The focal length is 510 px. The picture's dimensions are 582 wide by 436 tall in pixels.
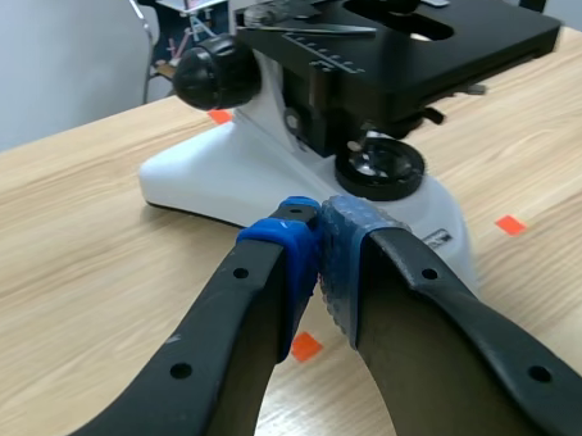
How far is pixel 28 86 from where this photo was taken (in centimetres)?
147.4

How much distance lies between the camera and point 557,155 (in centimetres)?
50.9

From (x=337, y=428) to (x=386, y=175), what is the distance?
167mm

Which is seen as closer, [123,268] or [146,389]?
[146,389]

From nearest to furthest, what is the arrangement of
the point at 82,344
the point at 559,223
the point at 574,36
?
1. the point at 82,344
2. the point at 559,223
3. the point at 574,36

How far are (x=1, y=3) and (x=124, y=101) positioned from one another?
17.93 inches

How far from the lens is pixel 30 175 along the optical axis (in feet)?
1.675

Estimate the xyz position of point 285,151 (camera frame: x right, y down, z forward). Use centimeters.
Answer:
(-0.5, -5.0, 38.4)

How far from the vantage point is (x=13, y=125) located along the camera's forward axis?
4.910 ft

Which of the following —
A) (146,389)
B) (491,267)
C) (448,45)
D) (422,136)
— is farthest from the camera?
(422,136)

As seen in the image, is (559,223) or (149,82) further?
(149,82)

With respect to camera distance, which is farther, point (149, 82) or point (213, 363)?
point (149, 82)

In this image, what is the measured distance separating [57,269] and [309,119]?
0.789 ft

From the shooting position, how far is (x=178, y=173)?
0.420 m

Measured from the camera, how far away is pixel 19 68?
143.5 centimetres

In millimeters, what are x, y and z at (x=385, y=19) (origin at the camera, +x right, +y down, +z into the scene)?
(59, -124, 318)

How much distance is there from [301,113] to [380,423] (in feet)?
0.687

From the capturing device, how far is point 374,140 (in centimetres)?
36.8

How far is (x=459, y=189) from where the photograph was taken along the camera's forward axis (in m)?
0.473

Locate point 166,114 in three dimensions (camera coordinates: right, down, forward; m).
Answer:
(-0.148, -0.122, 0.593)

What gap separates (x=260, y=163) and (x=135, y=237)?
131 millimetres

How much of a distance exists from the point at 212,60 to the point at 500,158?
1.013 ft

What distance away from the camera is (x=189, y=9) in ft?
4.251
